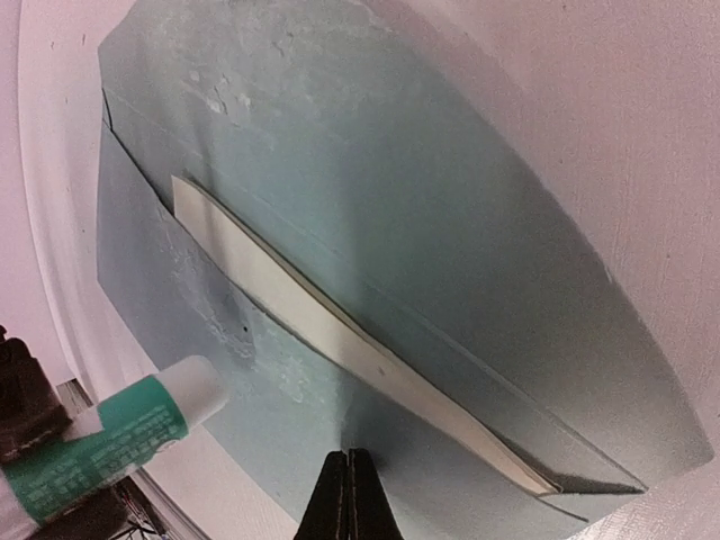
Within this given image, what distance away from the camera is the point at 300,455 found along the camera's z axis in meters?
0.11

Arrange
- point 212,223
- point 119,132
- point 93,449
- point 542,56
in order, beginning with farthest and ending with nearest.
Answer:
point 119,132
point 212,223
point 93,449
point 542,56

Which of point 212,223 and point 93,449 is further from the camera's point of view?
point 212,223

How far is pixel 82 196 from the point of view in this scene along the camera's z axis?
19.1 cm

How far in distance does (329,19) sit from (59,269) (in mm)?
379

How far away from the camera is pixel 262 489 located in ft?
0.47

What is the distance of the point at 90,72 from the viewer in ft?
0.48

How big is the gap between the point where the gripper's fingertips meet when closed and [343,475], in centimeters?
1.4

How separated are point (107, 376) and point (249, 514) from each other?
0.644ft

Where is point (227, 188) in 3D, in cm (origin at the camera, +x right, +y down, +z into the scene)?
(-3.3, -2.2, 9.6)

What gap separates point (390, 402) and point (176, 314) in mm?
96

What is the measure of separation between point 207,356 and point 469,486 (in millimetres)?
98

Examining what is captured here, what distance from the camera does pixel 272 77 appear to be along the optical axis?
3.02 inches

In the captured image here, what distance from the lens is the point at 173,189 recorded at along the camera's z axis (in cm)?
11.3

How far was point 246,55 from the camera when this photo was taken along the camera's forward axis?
0.08 meters

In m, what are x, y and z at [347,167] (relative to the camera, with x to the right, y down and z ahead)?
(-0.001, -0.020, 0.071)

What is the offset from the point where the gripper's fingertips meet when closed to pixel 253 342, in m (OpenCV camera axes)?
(-0.028, -0.031, 0.015)

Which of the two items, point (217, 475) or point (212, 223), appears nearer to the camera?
point (212, 223)

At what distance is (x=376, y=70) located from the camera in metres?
0.06

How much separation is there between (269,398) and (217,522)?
177 millimetres

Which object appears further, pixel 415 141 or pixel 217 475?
pixel 217 475

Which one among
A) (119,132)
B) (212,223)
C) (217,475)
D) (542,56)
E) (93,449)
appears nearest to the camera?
(542,56)

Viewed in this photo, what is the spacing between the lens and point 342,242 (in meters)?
0.08

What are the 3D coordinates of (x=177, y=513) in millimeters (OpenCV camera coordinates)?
(-165, 229, 291)

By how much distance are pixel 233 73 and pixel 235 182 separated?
0.092 ft

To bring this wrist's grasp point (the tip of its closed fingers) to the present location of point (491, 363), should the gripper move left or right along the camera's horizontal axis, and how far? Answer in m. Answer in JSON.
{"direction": "right", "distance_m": 0.025}

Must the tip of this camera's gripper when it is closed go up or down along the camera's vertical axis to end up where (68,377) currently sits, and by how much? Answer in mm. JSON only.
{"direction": "down", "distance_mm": 118}
